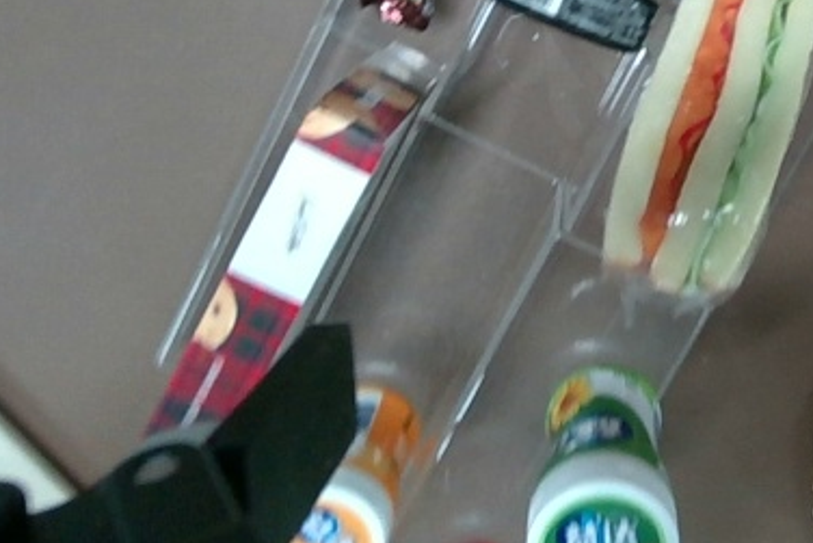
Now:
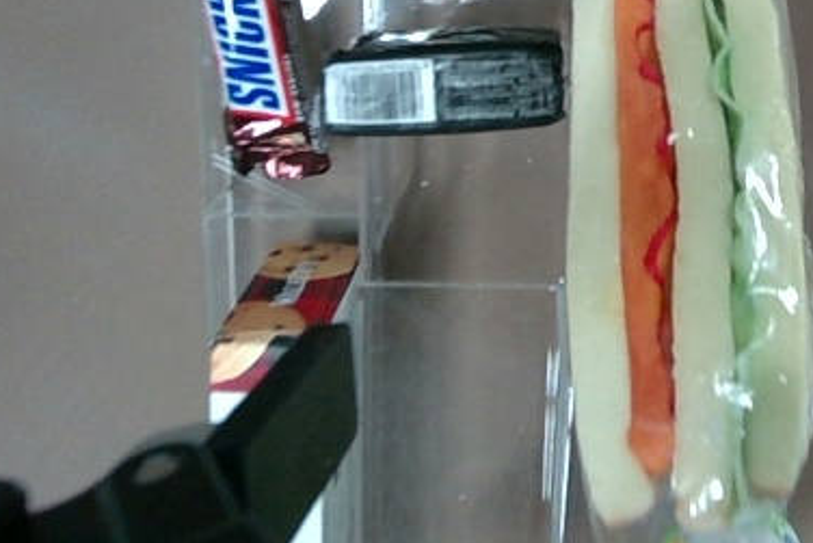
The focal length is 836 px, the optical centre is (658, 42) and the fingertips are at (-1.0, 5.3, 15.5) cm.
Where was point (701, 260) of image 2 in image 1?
[717, 149]
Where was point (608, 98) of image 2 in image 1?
[696, 35]
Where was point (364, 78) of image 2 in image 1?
out of view
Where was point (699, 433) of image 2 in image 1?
[683, 234]
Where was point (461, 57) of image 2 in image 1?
out of view
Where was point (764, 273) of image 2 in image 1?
[751, 175]
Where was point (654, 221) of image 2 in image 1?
[695, 117]
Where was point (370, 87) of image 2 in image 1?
out of view
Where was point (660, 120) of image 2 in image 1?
[721, 63]
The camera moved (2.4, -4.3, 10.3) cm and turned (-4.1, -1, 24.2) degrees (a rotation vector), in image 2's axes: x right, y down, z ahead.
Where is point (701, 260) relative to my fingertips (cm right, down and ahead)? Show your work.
Match in image 1: (717, 149)
Lens distortion: small
Without the rotation = (717, 149) rotated by (4.1, 1, -24.2) degrees = (757, 54)
Shift in y = 54 - 260 = -206 px
Pixels from centre = 54 - 42 = 12 px
Depth = (focal length * move down - pixels from centre * move ahead) / shift = (836 * (-4.3) - 12 * 10.3) / (-206) = (-3594.8 - 123.6) / (-206) = -3718.4 / (-206) = 18.1 cm
Right of the camera = (x - centre x) * depth / focal length = (701 - 658) * 18.1 / 836 = 0.9 cm
Down from the camera = (y - centre y) * depth / focal length = (260 - 42) * 18.1 / 836 = 4.7 cm
From the fingertips = (right, down, depth) - fingertips = (0.9, 4.7, 18.1) - (-1.0, 5.3, 15.5) = (1.9, -0.6, 2.6) cm
If I closed now, would that point be between the fingertips? no
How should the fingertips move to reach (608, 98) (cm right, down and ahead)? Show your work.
Match in image 1: (696, 35)
Lens distortion: small
Without the rotation = (696, 35) rotated by (4.1, 1, -24.2) degrees = (692, -41)
Shift in y = -41 - 98 = -139 px
Pixels from centre = -41 - 42 = -83 px
Depth = (focal length * move down - pixels from centre * move ahead) / shift = (836 * (-4.3) - (-83) * 10.3) / (-139) = (-3594.8 - (-854.9)) / (-139) = -2739.9 / (-139) = 19.7 cm
Right of the camera = (x - centre x) * depth / focal length = (608 - 658) * 19.7 / 836 = -1.2 cm
Down from the camera = (y - centre y) * depth / focal length = (98 - 42) * 19.7 / 836 = 1.3 cm
From the fingertips = (right, down, depth) - fingertips = (-1.2, 1.3, 19.7) - (-1.0, 5.3, 15.5) = (-0.2, -4.0, 4.2) cm
If I closed now, would that point be between the fingertips? no
